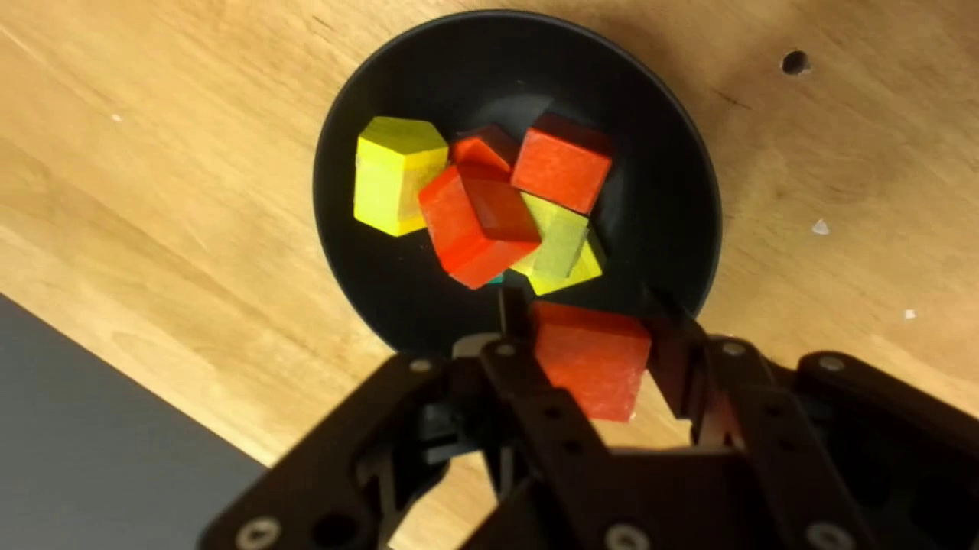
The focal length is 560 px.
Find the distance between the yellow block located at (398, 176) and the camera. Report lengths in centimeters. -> Approximately 23.2 centimeters.
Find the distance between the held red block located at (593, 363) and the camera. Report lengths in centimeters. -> Approximately 15.7 centimeters.
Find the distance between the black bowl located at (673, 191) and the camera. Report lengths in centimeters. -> Approximately 23.5 centimeters.
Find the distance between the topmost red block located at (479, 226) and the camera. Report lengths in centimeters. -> Approximately 21.9 centimeters.
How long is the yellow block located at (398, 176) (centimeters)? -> Approximately 5.2 centimeters.
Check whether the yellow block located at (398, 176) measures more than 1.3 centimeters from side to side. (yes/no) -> Yes.
